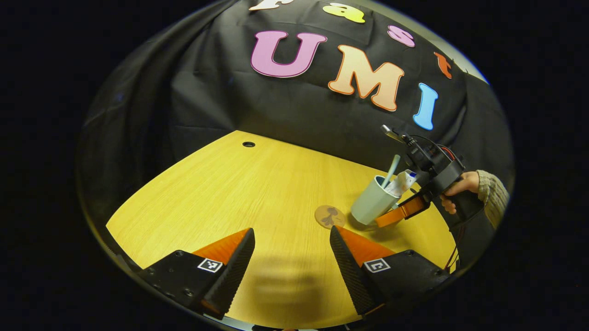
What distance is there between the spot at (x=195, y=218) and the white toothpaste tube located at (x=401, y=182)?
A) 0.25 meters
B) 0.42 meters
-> B)
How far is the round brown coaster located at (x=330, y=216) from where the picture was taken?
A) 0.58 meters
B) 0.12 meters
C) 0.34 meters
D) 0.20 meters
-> C)
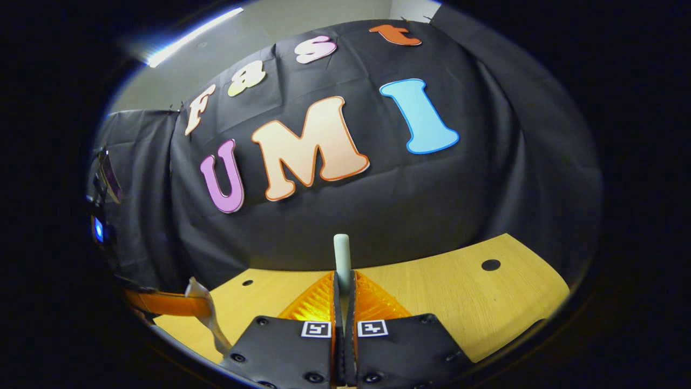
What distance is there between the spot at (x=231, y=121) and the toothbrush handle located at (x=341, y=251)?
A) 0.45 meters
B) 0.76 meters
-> B)
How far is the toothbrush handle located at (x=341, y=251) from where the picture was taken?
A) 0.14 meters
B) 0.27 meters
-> A)
